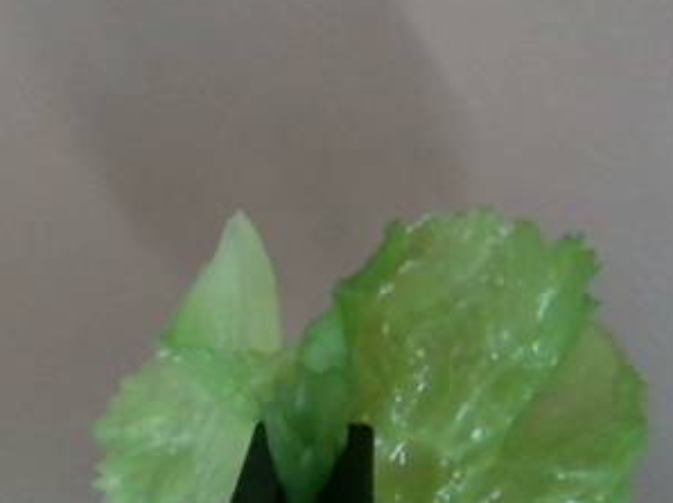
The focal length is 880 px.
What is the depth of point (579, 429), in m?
0.168
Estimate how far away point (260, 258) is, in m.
0.205
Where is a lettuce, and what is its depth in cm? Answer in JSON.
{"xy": [461, 346], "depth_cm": 16.4}
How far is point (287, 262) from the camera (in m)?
0.312
